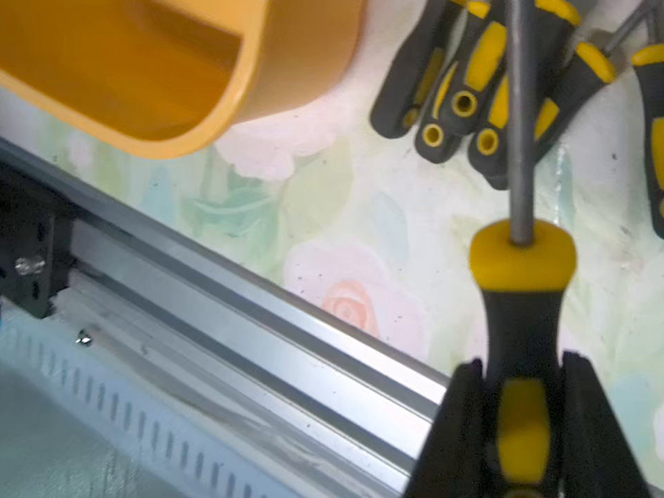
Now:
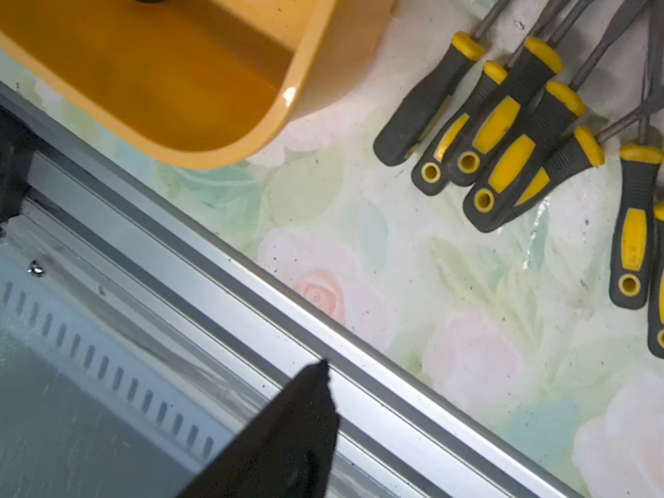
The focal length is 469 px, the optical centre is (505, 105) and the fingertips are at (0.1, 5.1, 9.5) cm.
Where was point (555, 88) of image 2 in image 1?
[542, 0]
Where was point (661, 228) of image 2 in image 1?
out of view
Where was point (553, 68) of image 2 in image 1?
out of view
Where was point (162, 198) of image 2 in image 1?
[189, 240]
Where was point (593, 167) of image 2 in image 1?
[605, 85]
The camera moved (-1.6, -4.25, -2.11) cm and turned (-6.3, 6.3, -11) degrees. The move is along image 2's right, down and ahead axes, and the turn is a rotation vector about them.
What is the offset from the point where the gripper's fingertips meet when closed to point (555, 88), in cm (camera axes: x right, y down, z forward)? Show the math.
Match in image 1: (542, 0)
Lens distortion: small
With the camera's turn undone = (542, 0) rotated by (6.3, -6.3, 11) degrees = (516, -50)
Parallax in y = -50 - 88 = -138 px
Pixels from centre = -50 - 105 = -155 px
Depth = (focal length * move down - pixels from centre * move ahead) / parallax = (469 * (-4.25) - (-155) * (-2.11)) / (-138) = (-1993.25 - 327.05) / (-138) = -2320.3 / (-138) = 16.8 cm
Right of the camera = (x - centre x) * depth / focal length = (555 - 505) * 16.8 / 469 = 1.8 cm
Down from the camera = (y - centre y) * depth / focal length = (88 - 105) * 16.8 / 469 = -0.6 cm
From the fingertips = (right, down, depth) - fingertips = (1.8, -0.6, 16.8) - (0.1, 5.1, 9.5) = (1.7, -5.7, 7.3) cm
Is that point where the fingertips would close? no
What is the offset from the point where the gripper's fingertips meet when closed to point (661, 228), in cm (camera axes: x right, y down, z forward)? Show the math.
Match in image 1: out of view, so can't triangulate
Estimated depth ~ 18.2 cm
Right of the camera ~ 6.0 cm
Down from the camera ~ 4.4 cm
From the fingertips = (right, down, depth) - fingertips = (6.0, 4.4, 18.2) - (0.1, 5.1, 9.5) = (5.9, -0.7, 8.7) cm
Is that point where the fingertips would close? no
